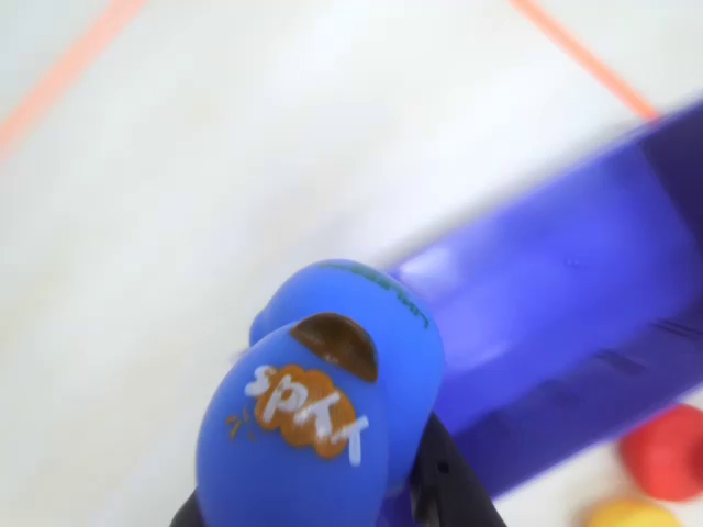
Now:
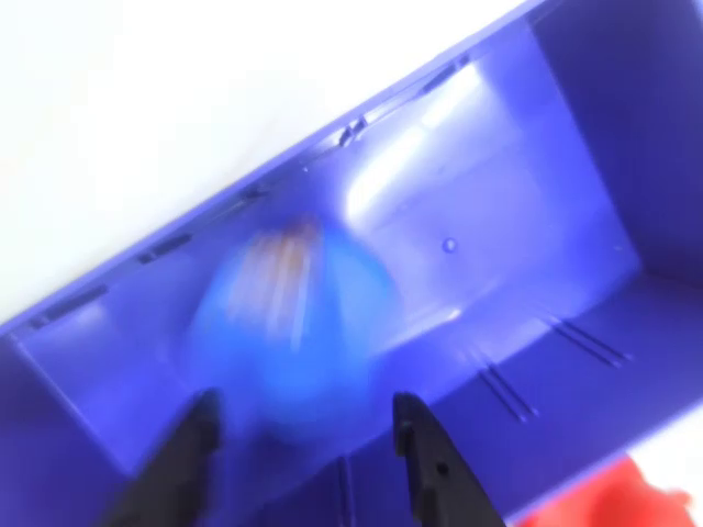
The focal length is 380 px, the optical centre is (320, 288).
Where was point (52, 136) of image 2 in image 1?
[288, 218]
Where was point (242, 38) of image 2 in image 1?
[408, 151]
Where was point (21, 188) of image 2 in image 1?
[270, 251]
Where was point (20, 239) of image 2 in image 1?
[269, 283]
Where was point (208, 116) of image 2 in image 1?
[386, 202]
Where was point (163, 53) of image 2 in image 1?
[356, 164]
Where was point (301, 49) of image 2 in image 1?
[448, 155]
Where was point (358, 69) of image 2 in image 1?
[489, 165]
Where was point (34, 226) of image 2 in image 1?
[278, 275]
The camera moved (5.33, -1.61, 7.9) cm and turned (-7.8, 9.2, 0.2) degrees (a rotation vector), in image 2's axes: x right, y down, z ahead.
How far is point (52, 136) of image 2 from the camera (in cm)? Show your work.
Match in image 1: (288, 218)
Lens distortion: small
Corrected for the turn = (288, 218) rotated by (7.8, -9.2, -0.2) degrees = (222, 160)
Shift in x = 222 - 52 = 170 px
Pixels from centre = 222 - 320 = -98 px
Depth = (focal length * move right - pixels from centre * move ahead) / shift = (380 * 5.33 - (-98) * 7.9) / 170 = (2025.4 - (-774.2)) / 170 = 2799.6 / 170 = 16.5 cm
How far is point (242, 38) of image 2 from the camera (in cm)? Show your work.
Match in image 1: (408, 151)
Lens distortion: small
Corrected for the turn = (408, 151) rotated by (7.8, -9.2, -0.2) degrees = (348, 93)
Shift in x = 348 - 242 = 106 px
Pixels from centre = 348 - 320 = 28 px
Depth = (focal length * move right - pixels from centre * move ahead) / shift = (380 * 5.33 - 28 * 7.9) / 106 = (2025.4 - 221.2) / 106 = 1804.2 / 106 = 17.0 cm
